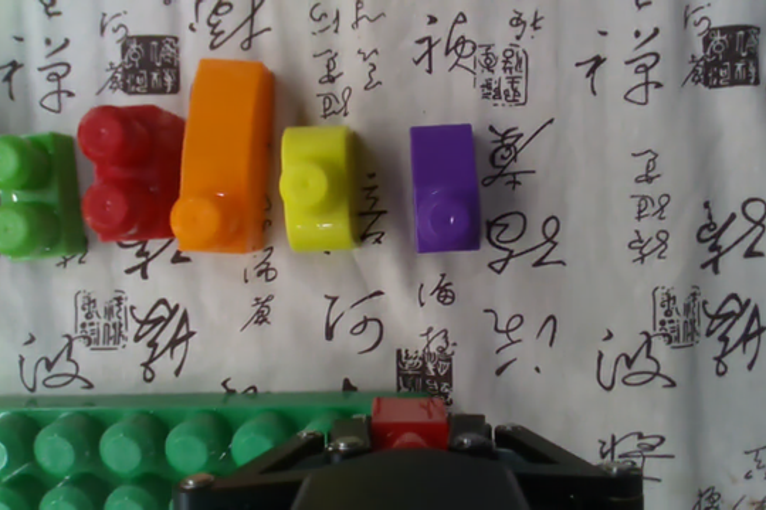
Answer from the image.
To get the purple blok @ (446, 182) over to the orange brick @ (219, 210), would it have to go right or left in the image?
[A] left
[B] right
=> A
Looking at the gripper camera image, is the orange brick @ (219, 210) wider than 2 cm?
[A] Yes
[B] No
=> A
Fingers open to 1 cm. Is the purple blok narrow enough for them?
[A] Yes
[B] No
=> B
